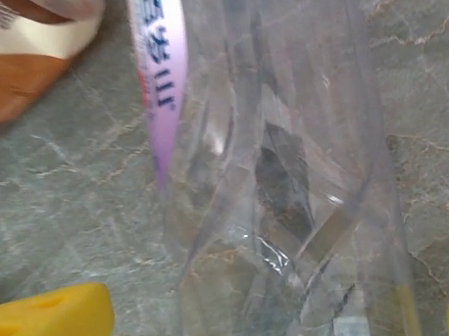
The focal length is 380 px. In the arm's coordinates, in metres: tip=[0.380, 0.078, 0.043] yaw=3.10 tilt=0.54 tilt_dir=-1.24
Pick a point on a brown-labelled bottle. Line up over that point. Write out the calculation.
Brown-labelled bottle: pixel (10, 54)
Going straight down, the gripper lands at: (298, 273)
Error right in the image ≈ -0.067 m
Error up in the image ≈ 0.062 m
Image right, in the arm's axes = (cos(yaw), sin(yaw)) = (cos(3.10), sin(3.10)) = (-0.999, 0.042)
Image up, in the arm's axes = (-sin(yaw), cos(yaw)) = (-0.042, -0.999)
Move = error right · image right + error up · image up = -0.067 · (-0.999, 0.042) + 0.062 · (-0.042, -0.999) = (0.064, -0.065) m
Goal = tip + move = (0.380, 0.078) + (0.064, -0.065) = (0.444, 0.013) m
Length of the move = √(0.064² + (-0.065)²) = 0.091 m
Lined up already (within 0.02 m)? 0.091 ≥ 0.02, so no
